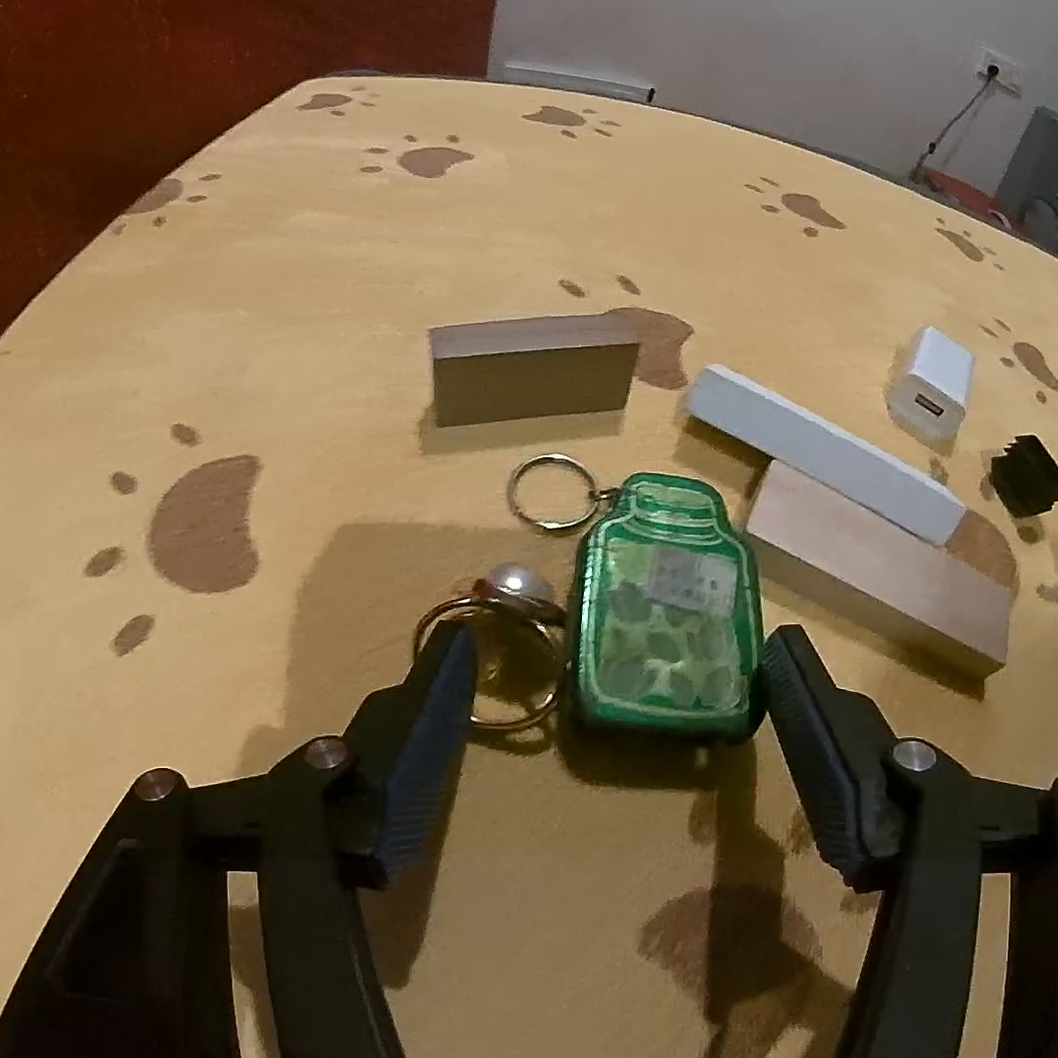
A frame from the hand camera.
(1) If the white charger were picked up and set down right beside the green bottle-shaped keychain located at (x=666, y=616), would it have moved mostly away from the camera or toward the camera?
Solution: toward the camera
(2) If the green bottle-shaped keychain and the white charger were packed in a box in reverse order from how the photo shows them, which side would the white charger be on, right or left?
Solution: left
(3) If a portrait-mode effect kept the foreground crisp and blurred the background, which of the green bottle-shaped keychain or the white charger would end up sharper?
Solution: the green bottle-shaped keychain
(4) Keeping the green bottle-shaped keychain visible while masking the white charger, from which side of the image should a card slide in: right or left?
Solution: right
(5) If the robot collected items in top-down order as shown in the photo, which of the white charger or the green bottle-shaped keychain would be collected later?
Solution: the green bottle-shaped keychain
